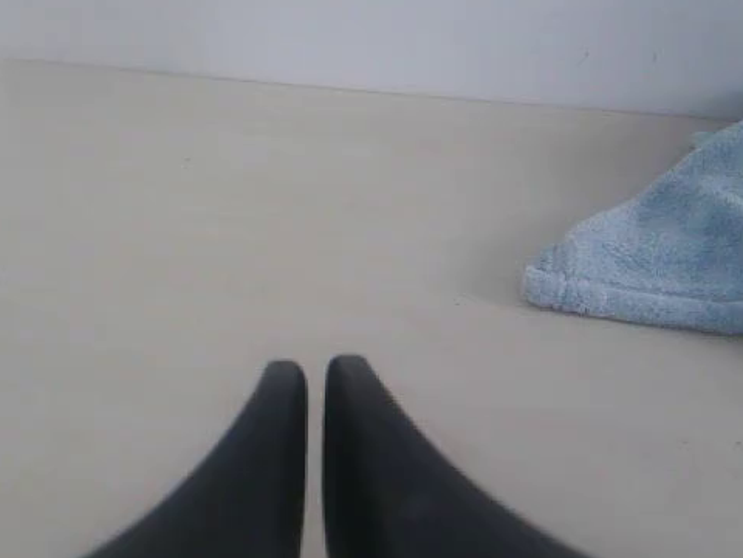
The towel at x=708, y=250 sits 0.448 meters from the camera.
Compared with the jaws, the towel at x=708, y=250 is off to the right.
